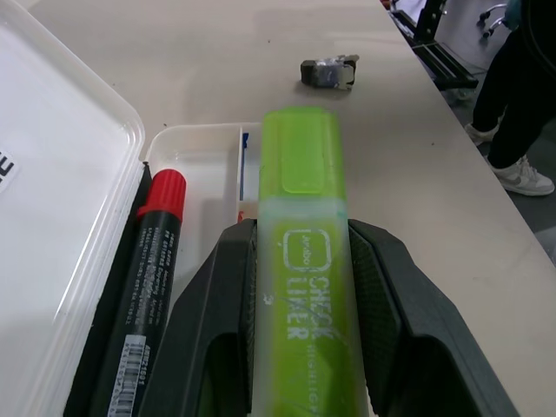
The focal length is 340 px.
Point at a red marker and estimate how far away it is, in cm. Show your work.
Pixel: (152, 261)
Endpoints: (124, 291), (169, 302)
Size in pixels = √((169 − 124)² + (302 − 291)²) = 46 px
Physical size ≈ 1.7 cm
Depth = focal length × physical size / size in pixels = 340 × 1.7 / 46 = 12.6 cm
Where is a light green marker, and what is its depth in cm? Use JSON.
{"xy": [299, 252], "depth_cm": 8.4}
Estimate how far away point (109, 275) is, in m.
0.128
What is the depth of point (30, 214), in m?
0.120
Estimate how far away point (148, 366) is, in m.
0.110
